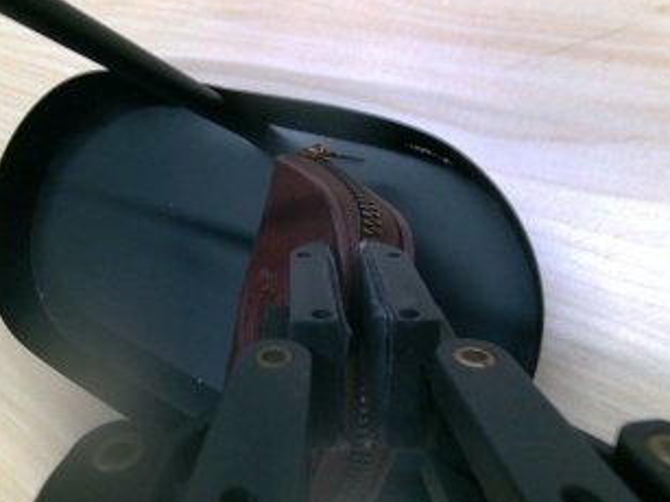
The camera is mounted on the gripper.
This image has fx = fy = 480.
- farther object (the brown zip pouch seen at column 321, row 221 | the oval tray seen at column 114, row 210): oval tray
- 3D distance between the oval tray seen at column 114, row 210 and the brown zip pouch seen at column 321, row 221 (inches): 7
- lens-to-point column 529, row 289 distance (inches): 7
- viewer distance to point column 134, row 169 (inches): 10
